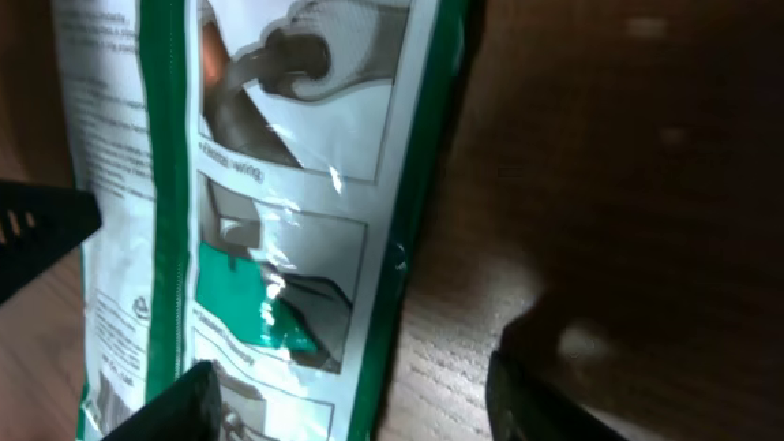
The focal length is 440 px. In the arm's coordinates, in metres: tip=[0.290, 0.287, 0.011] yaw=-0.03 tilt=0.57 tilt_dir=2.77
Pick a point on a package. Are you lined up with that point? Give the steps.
Package: pixel (255, 97)
Going straight down, the gripper lands at: (372, 367)
Gap right in the picture ~ -0.028 m
Gap up in the picture ~ 0.062 m
Picture right, in the arm's axes = (cos(yaw), sin(yaw)) = (cos(-0.03), sin(-0.03)) = (1.000, -0.030)
Picture up, in the arm's axes = (-sin(yaw), cos(yaw)) = (0.030, 1.000)
Move = gap right * picture right + gap up * picture up = -0.028 * (1.000, -0.030) + 0.062 * (0.030, 1.000) = (-0.026, 0.063) m
New position = tip + move = (0.290, 0.287) + (-0.026, 0.063) = (0.264, 0.350) m
Distance to move = sqrt((-0.026)**2 + 0.063**2) = 0.068 m
Lined up (within 0.02 m)? 0.068 >= 0.02, so no
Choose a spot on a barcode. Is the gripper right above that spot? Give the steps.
Barcode: pixel (109, 414)
Going straight down, the gripper lands at: (372, 367)
Gap right in the picture ~ -0.119 m
Gap up in the picture ~ -0.059 m
Picture right, in the arm's axes = (cos(yaw), sin(yaw)) = (cos(-0.03), sin(-0.03)) = (1.000, -0.030)
Picture up, in the arm's axes = (-sin(yaw), cos(yaw)) = (0.030, 1.000)
Move = gap right * picture right + gap up * picture up = -0.119 * (1.000, -0.030) + (-0.059) * (0.030, 1.000) = (-0.121, -0.055) m
New position = tip + move = (0.290, 0.287) + (-0.121, -0.055) = (0.169, 0.232) m
Distance to move = sqrt((-0.121)**2 + (-0.055)**2) = 0.133 m
Lined up (within 0.02 m)? 0.133 >= 0.02, so no
